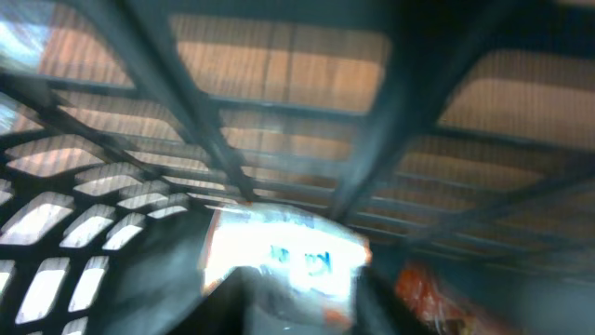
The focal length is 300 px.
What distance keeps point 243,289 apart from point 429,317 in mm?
107

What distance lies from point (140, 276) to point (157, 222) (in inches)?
1.26

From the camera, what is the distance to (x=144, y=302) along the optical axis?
0.566 feet

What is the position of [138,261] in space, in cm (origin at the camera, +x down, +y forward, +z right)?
(5.6, 17.7, -9.5)

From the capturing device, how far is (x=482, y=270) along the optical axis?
0.169m

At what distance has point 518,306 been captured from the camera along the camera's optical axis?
16.6 centimetres

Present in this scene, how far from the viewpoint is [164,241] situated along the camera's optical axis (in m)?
0.181

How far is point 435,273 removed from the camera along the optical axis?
0.167 metres

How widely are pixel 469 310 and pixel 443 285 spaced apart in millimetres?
17

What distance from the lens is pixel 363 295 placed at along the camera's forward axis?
7.5cm

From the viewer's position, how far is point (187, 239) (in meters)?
0.181

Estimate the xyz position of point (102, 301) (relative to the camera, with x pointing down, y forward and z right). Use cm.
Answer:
(7.5, 16.8, -11.0)

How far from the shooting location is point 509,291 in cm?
16.8

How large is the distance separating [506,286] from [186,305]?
0.181m

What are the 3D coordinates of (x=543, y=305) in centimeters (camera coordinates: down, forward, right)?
(7.6, 16.5, 13.5)

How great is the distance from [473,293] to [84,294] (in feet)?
0.689

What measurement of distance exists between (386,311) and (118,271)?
0.554ft

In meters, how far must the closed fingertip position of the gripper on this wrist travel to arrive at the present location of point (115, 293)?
0.135

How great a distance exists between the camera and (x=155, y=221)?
0.596 feet
